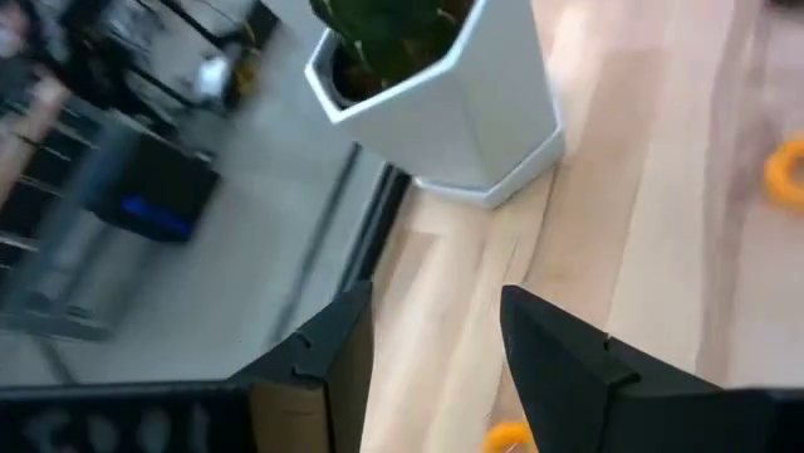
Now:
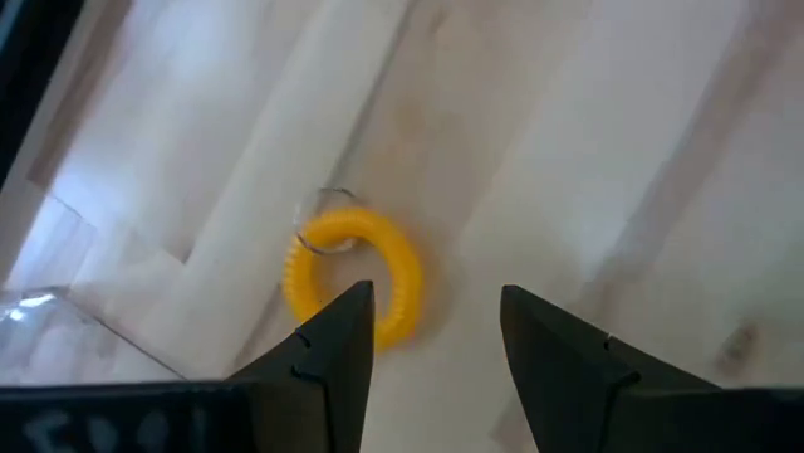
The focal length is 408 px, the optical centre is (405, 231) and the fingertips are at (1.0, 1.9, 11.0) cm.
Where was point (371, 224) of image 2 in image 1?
[520, 430]
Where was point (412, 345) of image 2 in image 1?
out of view
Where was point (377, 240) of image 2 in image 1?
[524, 438]
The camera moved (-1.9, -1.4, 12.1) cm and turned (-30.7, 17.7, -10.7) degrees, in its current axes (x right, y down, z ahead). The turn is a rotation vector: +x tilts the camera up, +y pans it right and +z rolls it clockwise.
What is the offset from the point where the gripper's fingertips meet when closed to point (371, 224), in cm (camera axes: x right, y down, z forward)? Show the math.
In image 1: (520, 430)
Lens distortion: too large to triangulate
Estimated depth ~ 13.8 cm
Right of the camera = (x - centre x) * depth / focal length = (371 - 405) * 13.8 / 408 = -1.2 cm
Down from the camera = (y - centre y) * depth / focal length = (224 - 231) * 13.8 / 408 = -0.2 cm
Offset = (right, down, depth) - fingertips = (-1.2, -0.2, 13.8) - (1.0, 1.9, 11.0) = (-2.2, -2.1, 2.8) cm
Is that point where the fingertips would close? no
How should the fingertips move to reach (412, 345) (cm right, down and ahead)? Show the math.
In image 1: out of view, so can't triangulate
Estimated depth ~ 14.4 cm
Right of the camera = (x - centre x) * depth / focal length = (412 - 405) * 14.4 / 408 = 0.2 cm
Down from the camera = (y - centre y) * depth / focal length = (345 - 231) * 14.4 / 408 = 4.0 cm
Offset = (right, down, depth) - fingertips = (0.2, 4.0, 14.4) - (1.0, 1.9, 11.0) = (-0.8, 2.1, 3.4) cm
Is that point where the fingertips would close? no
